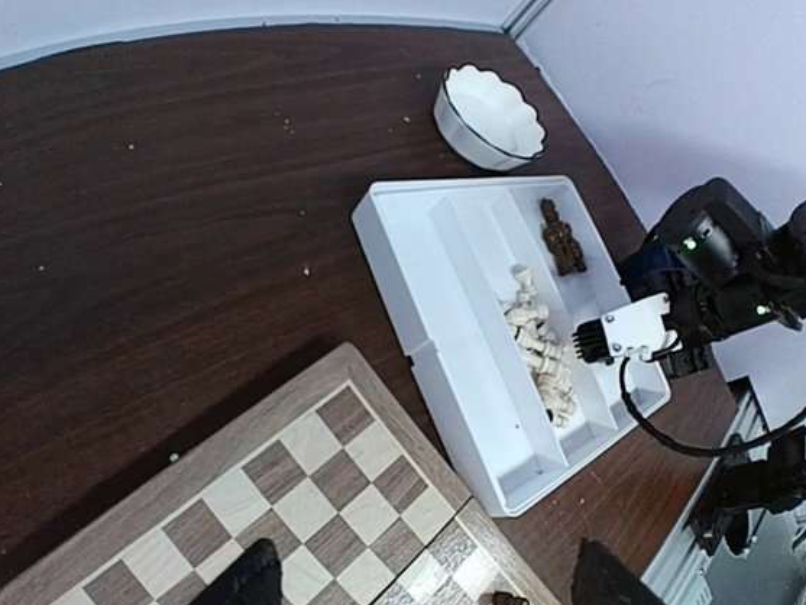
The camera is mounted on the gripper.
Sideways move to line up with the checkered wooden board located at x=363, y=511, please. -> About 4.1 cm to the left, I think.
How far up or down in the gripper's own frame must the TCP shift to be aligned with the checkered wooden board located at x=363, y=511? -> Move 14.9 cm down.
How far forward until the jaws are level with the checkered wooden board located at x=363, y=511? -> 15.1 cm in the pointing direction.
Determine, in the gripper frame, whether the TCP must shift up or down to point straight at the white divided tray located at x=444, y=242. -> Move the gripper down.
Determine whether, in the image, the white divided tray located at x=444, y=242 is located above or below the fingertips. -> The white divided tray located at x=444, y=242 appears above the fingertips in the image.
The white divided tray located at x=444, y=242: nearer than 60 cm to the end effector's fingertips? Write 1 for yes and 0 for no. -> 1
